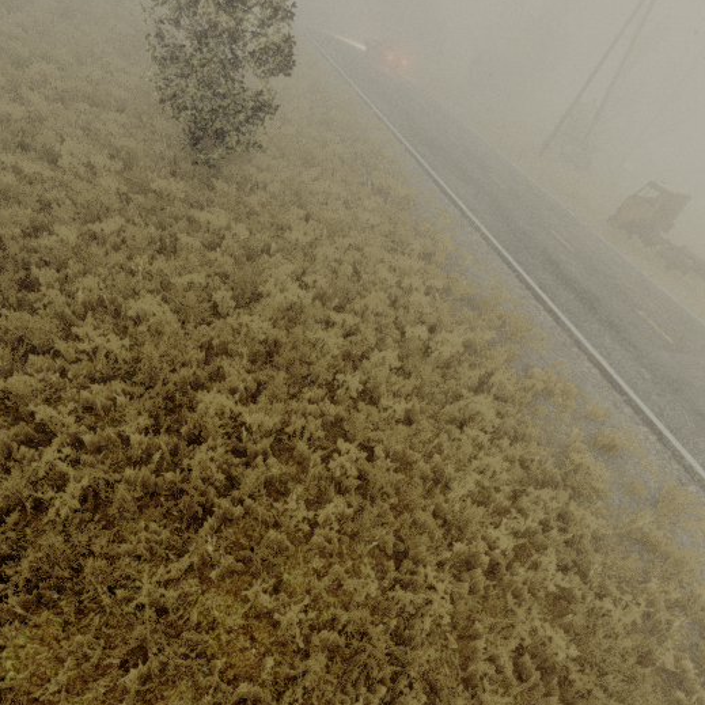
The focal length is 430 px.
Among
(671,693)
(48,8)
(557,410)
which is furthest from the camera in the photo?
(48,8)

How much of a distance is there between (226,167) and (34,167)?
161 inches

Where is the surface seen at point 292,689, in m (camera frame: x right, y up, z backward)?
(-0.57, -3.26, -4.02)

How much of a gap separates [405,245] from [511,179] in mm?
11591

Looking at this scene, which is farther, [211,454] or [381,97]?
[381,97]

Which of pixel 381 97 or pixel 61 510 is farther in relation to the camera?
pixel 381 97

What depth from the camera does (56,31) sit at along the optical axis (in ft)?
52.7

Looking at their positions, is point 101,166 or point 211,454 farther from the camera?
point 101,166

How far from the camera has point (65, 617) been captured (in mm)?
4198

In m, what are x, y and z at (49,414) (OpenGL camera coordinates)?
(-3.51, -0.75, -5.27)

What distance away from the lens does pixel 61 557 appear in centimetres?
430

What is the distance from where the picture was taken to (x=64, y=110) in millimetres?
11900

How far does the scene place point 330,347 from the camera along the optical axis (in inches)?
296

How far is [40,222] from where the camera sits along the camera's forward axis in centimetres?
837

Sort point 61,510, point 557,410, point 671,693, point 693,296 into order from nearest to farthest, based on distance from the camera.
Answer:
point 61,510 < point 671,693 < point 557,410 < point 693,296

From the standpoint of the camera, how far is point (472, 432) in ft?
23.0

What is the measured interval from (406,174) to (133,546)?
1506cm

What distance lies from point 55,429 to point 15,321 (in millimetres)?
1845

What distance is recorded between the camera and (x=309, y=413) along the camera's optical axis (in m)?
6.68

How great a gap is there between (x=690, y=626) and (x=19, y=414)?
9458mm

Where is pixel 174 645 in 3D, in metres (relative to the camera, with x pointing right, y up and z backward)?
(-1.63, -2.71, -3.93)
